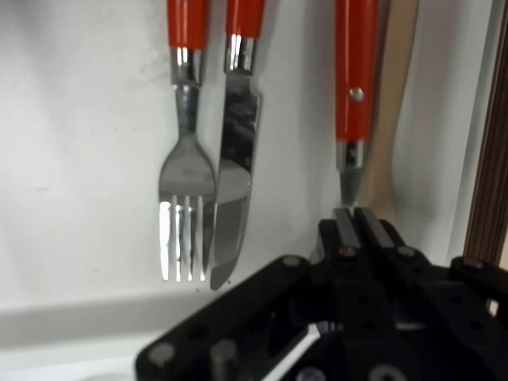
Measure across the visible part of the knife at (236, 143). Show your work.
True span ≈ 1.4 cm
Endpoints: (221, 143), (254, 145)
Span in the image = √((254 - 221)² + (145 - 143)²) = 33 px
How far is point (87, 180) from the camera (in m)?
0.172
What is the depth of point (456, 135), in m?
0.152
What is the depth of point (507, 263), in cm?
18.2
